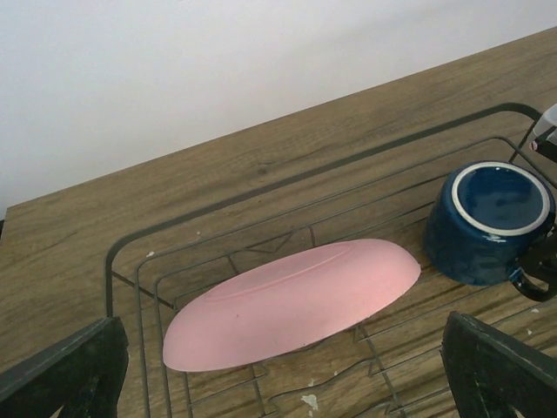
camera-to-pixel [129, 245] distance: 0.432 m
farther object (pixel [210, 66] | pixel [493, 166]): pixel [210, 66]
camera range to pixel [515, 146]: 0.395 m
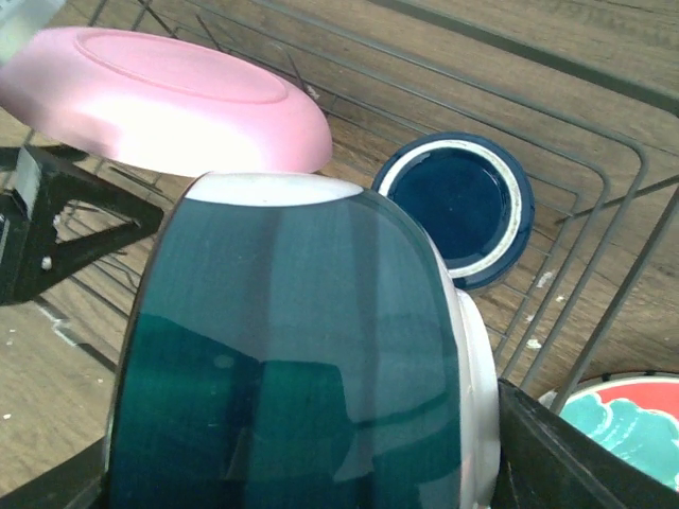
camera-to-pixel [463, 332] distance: 0.078 m
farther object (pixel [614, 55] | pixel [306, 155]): pixel [614, 55]
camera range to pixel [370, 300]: 0.073 m
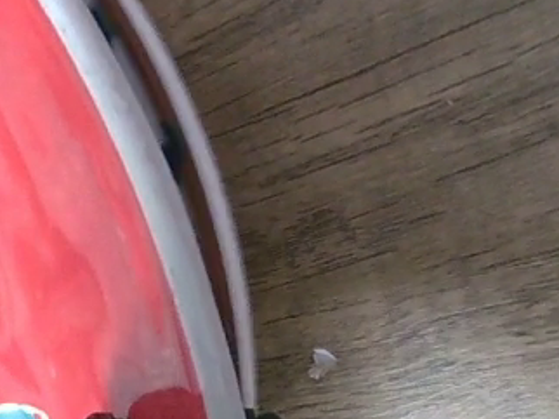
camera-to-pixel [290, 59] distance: 0.118 m
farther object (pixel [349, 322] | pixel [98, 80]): pixel [349, 322]
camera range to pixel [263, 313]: 0.129 m
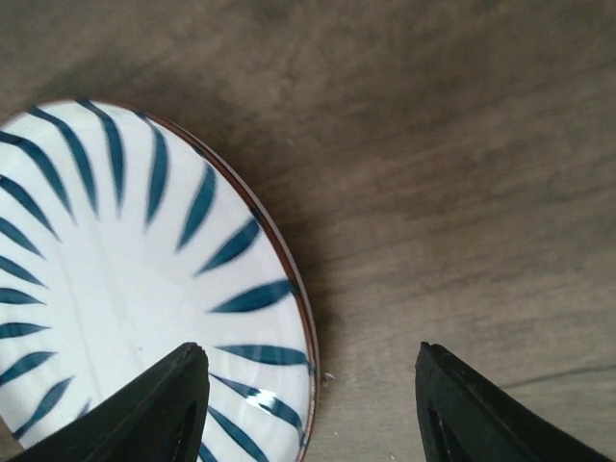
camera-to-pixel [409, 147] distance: 0.123 m
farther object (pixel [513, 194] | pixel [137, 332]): pixel [137, 332]
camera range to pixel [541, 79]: 0.107 m
